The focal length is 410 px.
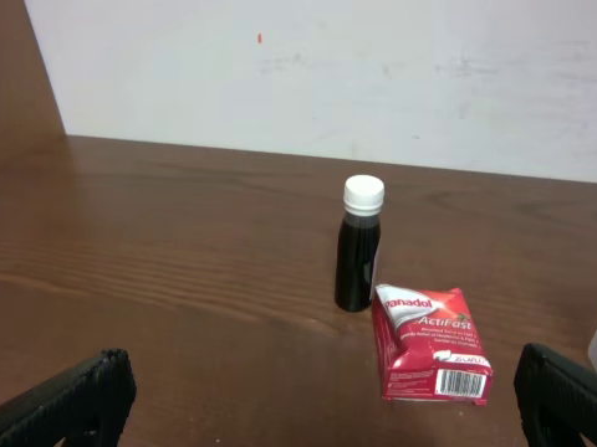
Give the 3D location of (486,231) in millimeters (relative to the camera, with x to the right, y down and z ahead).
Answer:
(215, 9, 450)

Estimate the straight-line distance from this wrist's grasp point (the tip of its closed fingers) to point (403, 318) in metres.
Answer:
0.206

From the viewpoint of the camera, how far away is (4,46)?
1.945ft

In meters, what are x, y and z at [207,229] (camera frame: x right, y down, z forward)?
(-0.102, 0.006, 0.459)

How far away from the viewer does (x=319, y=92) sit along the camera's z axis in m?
0.573

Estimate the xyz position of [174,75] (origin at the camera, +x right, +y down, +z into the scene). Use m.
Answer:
(-0.184, -0.222, 0.610)

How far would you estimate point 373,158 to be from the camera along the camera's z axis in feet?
1.986

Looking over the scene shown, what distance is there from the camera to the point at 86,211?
494 millimetres

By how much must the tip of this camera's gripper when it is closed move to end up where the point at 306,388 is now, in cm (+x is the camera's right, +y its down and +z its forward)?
(0.3, 8.1, 18.6)

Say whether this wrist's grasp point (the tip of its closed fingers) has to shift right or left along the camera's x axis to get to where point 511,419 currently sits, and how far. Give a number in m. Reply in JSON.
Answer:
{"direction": "right", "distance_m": 0.041}

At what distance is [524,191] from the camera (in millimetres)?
534

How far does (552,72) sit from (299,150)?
1.165 feet

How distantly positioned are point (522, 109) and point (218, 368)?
0.493 m

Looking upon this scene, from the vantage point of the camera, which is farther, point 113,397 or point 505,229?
point 505,229

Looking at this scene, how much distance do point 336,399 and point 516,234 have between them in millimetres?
300

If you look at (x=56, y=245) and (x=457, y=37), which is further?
(x=457, y=37)

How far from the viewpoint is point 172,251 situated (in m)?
0.422

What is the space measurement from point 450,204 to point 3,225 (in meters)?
0.529

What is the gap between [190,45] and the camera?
581 millimetres

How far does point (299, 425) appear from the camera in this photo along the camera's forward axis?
25.8 centimetres

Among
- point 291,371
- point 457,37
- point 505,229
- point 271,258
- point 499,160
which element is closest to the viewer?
point 291,371

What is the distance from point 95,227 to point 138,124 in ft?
0.887

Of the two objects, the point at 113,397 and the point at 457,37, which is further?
the point at 457,37

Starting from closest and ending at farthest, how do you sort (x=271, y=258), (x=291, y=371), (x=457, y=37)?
(x=291, y=371) → (x=271, y=258) → (x=457, y=37)

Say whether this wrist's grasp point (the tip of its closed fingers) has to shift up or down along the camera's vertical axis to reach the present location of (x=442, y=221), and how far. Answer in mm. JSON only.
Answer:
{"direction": "up", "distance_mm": 36}

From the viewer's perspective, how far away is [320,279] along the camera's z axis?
0.380m

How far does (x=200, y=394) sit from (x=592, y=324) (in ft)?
1.047
